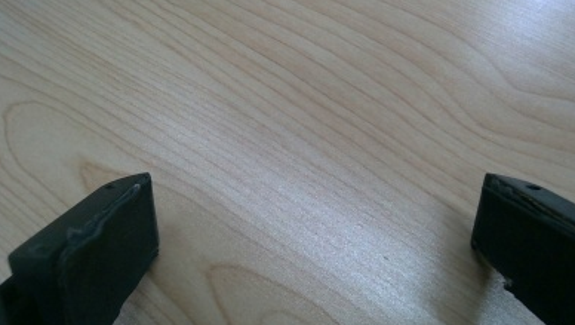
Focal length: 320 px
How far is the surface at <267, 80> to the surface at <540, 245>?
3.8 in.
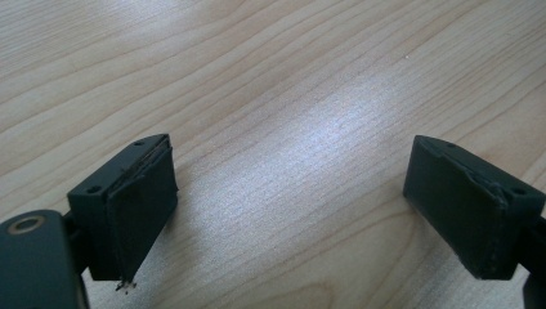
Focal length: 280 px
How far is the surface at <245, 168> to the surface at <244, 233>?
0.9 in.
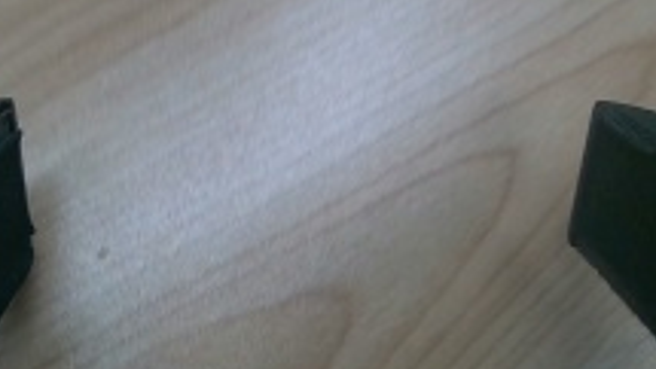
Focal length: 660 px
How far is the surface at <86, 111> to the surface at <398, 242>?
2.2 in.
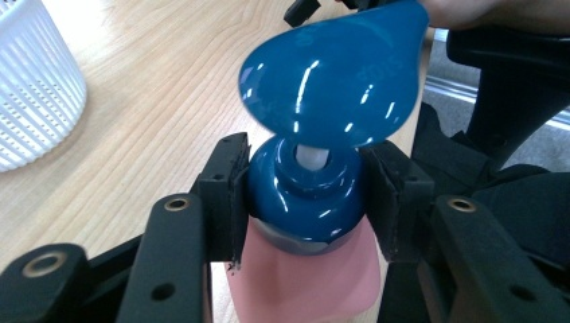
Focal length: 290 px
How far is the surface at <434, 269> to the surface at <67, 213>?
9.5 in.
